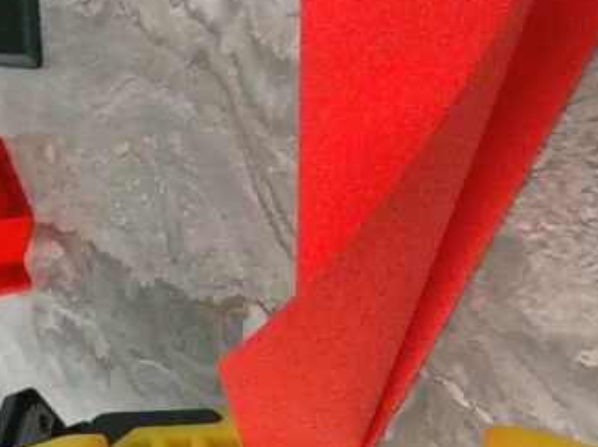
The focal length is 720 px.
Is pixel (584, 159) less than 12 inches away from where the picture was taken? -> yes
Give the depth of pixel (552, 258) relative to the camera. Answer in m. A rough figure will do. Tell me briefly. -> Relative to the camera, pixel (552, 258) sits at a depth of 0.14 metres.
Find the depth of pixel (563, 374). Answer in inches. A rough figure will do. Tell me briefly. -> The z-distance from the camera to pixel (563, 374) is 6 inches.
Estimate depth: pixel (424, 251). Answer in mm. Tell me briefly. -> Looking through the camera, pixel (424, 251) is about 147 millimetres away.
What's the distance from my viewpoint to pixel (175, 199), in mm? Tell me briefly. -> The z-distance from the camera to pixel (175, 199) is 259 millimetres.
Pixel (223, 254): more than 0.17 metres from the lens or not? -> yes
